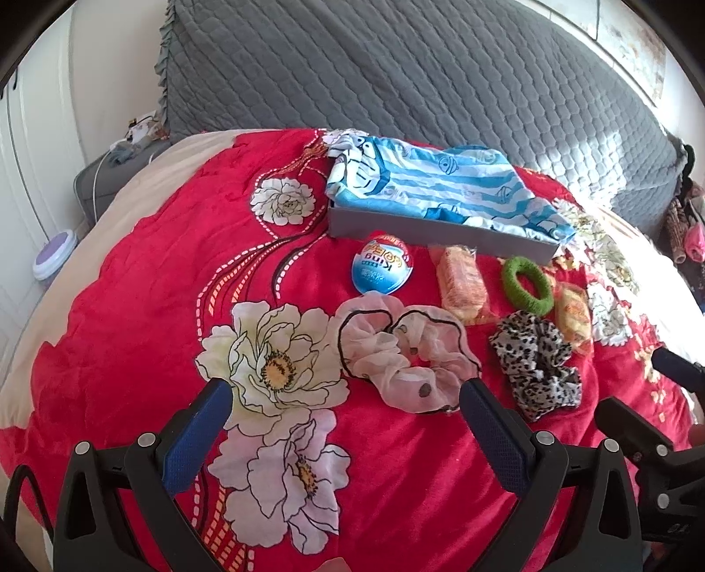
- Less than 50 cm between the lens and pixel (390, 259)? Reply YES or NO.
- YES.
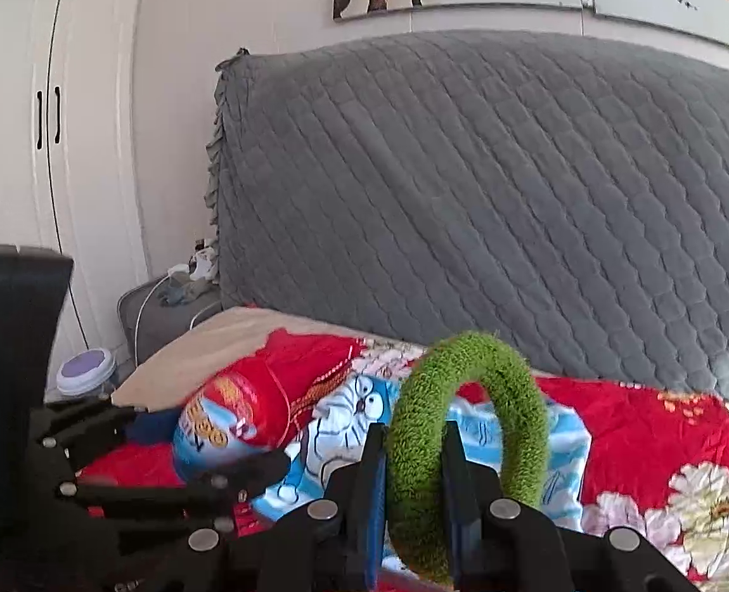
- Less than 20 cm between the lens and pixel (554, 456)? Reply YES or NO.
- NO.
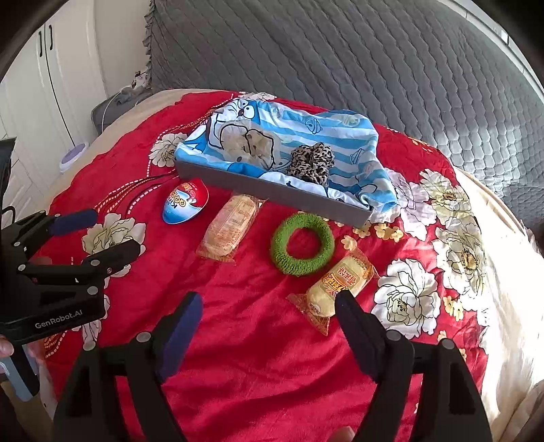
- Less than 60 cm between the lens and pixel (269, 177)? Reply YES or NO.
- YES.
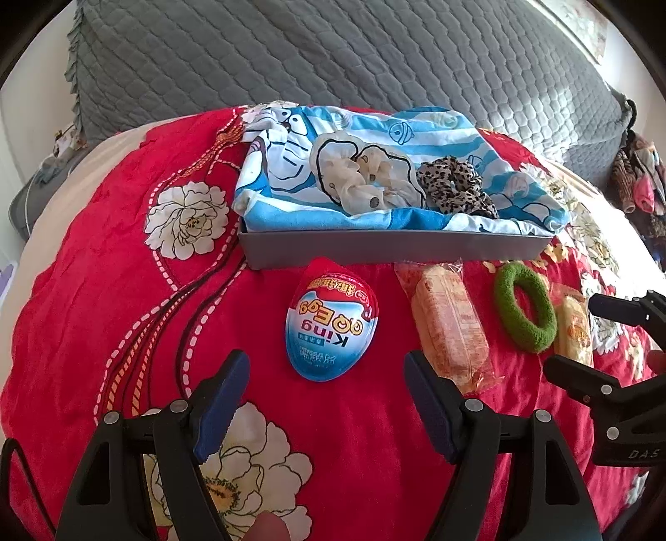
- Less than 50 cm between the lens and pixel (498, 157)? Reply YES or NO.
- YES.
